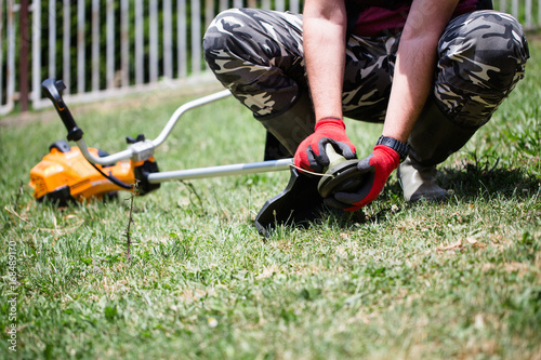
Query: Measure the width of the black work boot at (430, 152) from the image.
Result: I'd put it at 0.09 m.
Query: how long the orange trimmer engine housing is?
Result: It's about 0.31 m long.
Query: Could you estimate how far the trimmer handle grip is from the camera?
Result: Roughly 1.99 m from the viewpoint.
